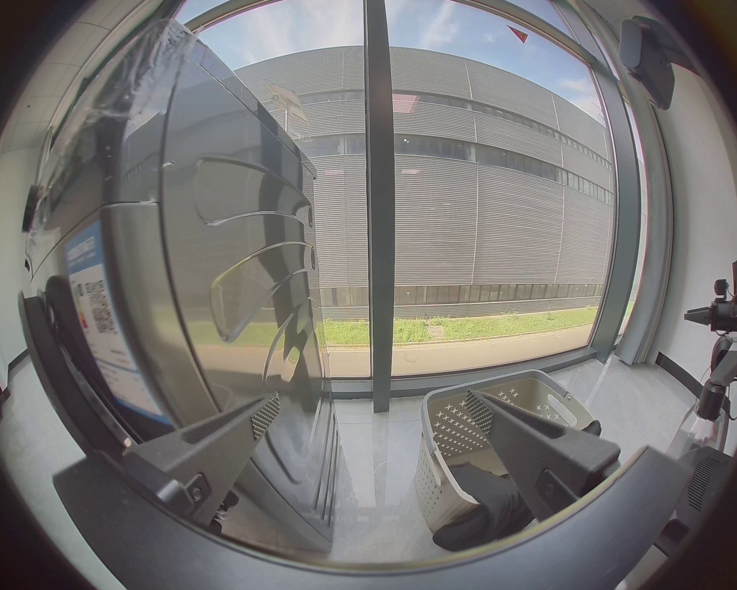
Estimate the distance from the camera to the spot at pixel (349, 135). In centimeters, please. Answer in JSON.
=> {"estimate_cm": 55.6}
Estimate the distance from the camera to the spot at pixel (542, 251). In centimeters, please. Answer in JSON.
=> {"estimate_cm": 70.7}
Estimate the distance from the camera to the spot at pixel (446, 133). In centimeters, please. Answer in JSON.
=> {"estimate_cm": 55.6}
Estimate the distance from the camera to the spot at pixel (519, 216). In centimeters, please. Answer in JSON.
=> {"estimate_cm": 66.7}
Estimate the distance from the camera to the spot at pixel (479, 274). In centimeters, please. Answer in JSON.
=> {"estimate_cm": 74.1}
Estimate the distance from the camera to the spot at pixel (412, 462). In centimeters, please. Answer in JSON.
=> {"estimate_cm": 50.9}
